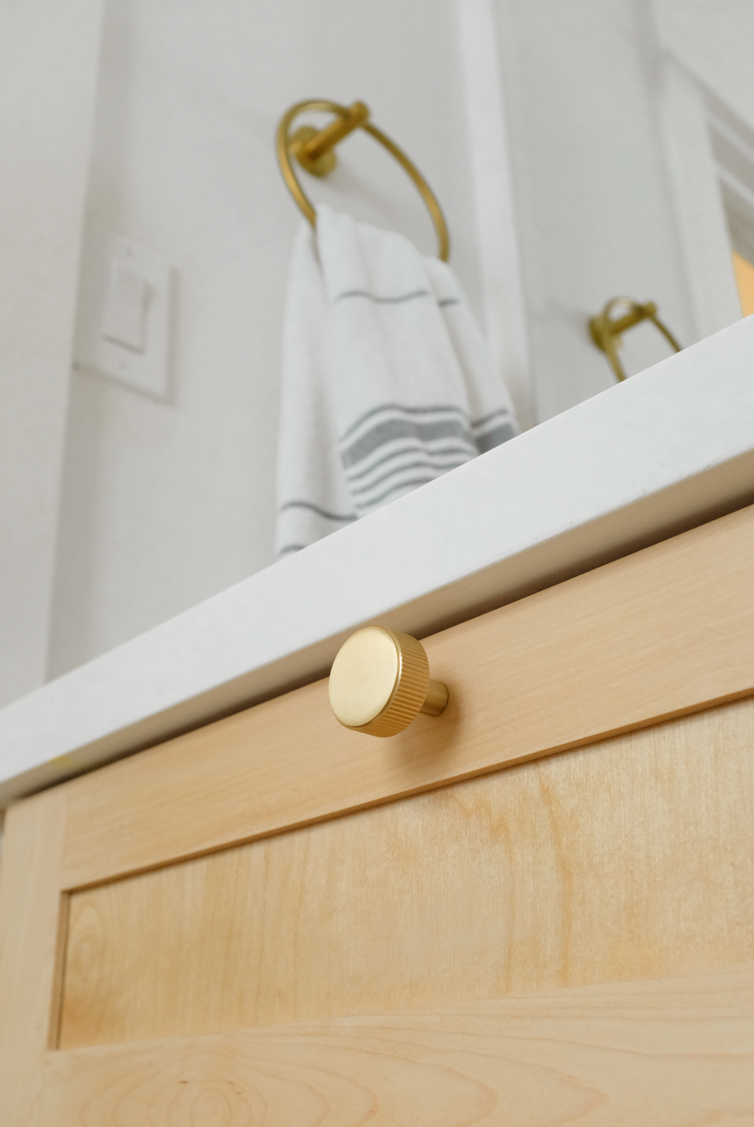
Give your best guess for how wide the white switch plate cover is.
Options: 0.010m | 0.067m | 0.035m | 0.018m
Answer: 0.067m
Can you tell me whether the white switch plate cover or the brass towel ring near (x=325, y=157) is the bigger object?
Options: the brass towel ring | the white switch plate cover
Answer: the brass towel ring
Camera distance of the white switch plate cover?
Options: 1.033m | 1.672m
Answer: 1.033m
